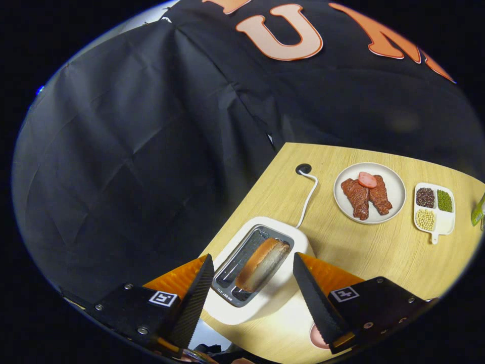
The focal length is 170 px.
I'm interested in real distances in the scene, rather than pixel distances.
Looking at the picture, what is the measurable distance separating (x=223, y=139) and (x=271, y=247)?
2.648ft

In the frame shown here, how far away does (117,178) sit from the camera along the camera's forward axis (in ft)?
1.899

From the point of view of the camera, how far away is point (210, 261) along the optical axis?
0.127m

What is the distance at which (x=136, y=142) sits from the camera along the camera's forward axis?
2.023ft

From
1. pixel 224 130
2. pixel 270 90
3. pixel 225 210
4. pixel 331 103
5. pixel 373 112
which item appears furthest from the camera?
pixel 225 210

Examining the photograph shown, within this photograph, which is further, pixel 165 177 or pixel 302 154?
pixel 165 177

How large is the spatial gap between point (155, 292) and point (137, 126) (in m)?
0.776

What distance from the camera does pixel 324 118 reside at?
0.627m

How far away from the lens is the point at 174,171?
76.3 centimetres

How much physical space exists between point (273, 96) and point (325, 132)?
34.1 cm

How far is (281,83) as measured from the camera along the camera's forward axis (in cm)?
61.4

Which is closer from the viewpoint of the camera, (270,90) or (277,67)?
(277,67)

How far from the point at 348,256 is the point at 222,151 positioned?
82.7 centimetres

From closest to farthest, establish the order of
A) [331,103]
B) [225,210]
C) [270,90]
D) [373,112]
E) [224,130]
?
[373,112] < [331,103] < [270,90] < [224,130] < [225,210]

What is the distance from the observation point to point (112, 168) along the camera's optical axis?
1.836 ft

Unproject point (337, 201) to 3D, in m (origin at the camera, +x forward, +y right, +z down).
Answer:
(0.375, 0.243, 0.054)

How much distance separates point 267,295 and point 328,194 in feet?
1.162

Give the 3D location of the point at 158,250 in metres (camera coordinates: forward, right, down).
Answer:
(0.734, -0.460, 0.411)

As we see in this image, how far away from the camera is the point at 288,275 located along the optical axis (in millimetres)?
182

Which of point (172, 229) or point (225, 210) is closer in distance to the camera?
point (172, 229)

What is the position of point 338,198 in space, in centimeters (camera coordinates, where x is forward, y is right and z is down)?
(38.2, 25.2, 4.9)

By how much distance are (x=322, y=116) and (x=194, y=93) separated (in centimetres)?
63.6

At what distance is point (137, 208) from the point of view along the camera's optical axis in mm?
659
